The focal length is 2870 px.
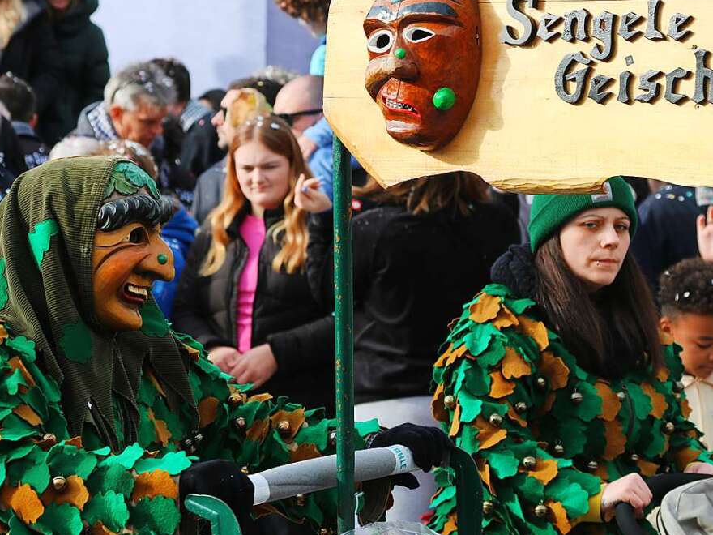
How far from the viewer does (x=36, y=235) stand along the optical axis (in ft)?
19.8

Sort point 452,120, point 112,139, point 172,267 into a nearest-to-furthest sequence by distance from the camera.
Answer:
point 452,120 < point 172,267 < point 112,139

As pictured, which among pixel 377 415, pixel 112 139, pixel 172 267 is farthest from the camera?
pixel 112 139

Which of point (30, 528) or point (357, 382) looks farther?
point (357, 382)

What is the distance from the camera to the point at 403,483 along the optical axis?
601 centimetres

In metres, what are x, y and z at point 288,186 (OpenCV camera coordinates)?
(-0.25, -0.30, 10.48)

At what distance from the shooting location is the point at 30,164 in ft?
40.6

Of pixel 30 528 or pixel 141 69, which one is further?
pixel 141 69

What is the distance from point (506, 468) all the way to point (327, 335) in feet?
9.61

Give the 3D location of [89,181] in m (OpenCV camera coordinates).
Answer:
(-0.57, -0.19, 6.15)

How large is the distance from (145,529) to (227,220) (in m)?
5.29

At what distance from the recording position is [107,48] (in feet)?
46.5

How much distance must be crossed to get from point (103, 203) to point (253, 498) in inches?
49.6

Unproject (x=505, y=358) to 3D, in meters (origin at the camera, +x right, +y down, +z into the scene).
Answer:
(0.39, 0.24, 7.49)

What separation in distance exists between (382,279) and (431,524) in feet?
7.97

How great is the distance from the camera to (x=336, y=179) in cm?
551

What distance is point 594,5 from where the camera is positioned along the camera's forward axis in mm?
5070

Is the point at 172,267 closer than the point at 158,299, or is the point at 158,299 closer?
the point at 172,267

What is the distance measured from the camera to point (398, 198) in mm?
10109

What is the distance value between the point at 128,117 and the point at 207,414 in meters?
5.77

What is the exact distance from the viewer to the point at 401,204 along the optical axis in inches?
399

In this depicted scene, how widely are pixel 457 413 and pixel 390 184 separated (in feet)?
6.63

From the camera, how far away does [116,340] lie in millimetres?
6398
